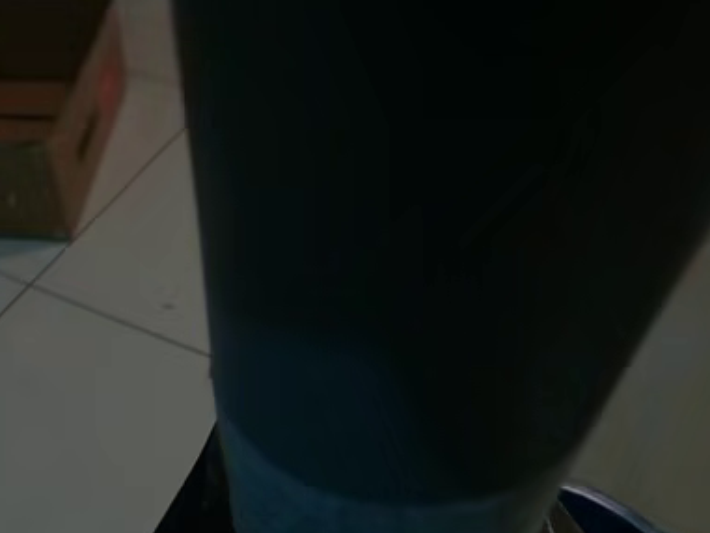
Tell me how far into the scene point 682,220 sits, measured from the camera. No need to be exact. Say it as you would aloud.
five centimetres
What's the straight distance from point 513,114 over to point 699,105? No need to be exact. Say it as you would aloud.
one centimetre
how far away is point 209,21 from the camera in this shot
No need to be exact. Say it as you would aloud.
four centimetres
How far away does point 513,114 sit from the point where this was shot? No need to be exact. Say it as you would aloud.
four centimetres
